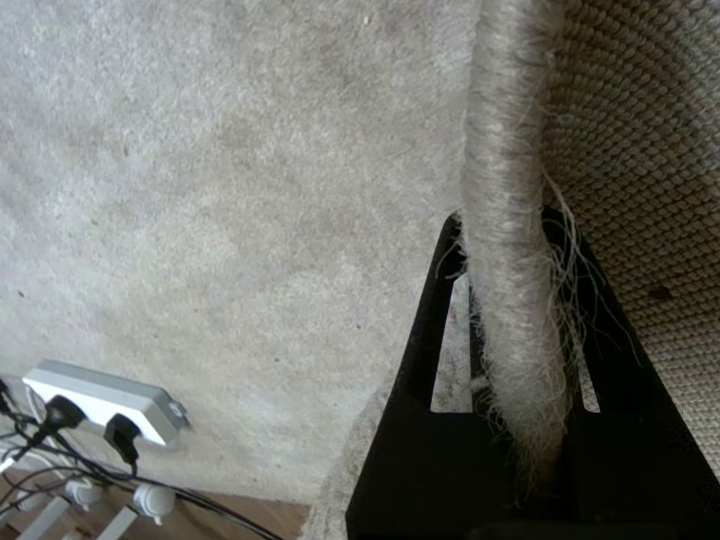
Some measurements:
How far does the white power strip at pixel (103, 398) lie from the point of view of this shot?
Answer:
660 mm
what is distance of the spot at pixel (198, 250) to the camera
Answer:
443 mm
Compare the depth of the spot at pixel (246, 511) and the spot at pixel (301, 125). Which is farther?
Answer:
The spot at pixel (246, 511)
